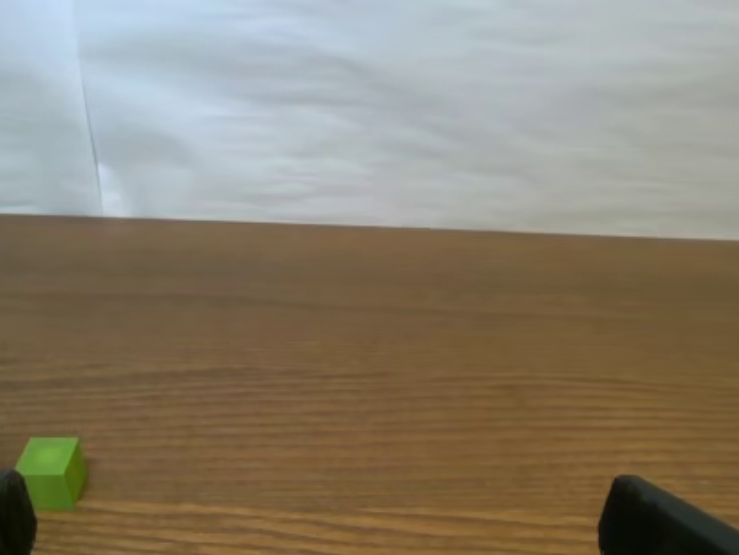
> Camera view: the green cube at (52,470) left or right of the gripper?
Left
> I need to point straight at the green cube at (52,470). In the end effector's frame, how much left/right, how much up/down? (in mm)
Left: 137 mm and down: 132 mm
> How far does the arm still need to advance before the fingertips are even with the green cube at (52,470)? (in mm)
150 mm
